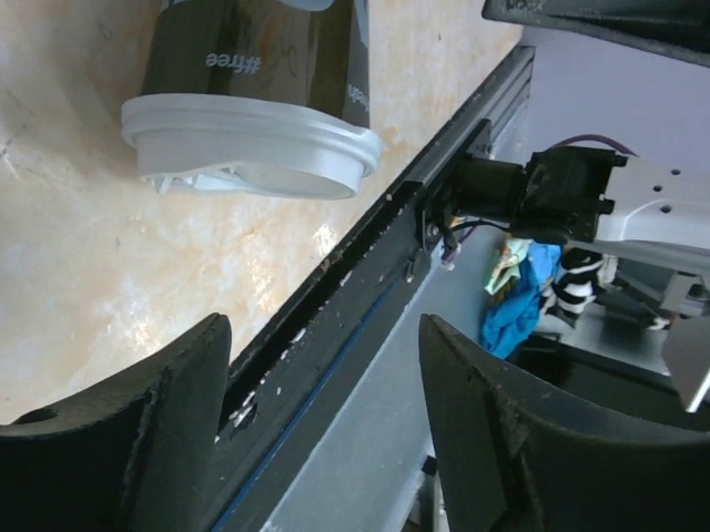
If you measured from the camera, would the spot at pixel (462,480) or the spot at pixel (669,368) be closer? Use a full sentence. Comparing the spot at pixel (462,480) and the spot at pixel (669,368), the smaller distance from the camera belongs to the spot at pixel (462,480).
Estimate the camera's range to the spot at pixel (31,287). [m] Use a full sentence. The spot at pixel (31,287) appears at a camera distance of 0.16 m.
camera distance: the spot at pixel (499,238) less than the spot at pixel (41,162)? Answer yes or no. No
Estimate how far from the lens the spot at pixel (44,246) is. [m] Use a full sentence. The camera is separated from the spot at pixel (44,246) by 0.16 m.
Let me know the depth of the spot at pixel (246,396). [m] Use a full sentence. The image puts the spot at pixel (246,396) at a depth of 0.29 m.
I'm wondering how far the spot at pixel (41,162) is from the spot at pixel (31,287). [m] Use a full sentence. The spot at pixel (31,287) and the spot at pixel (41,162) are 0.04 m apart.
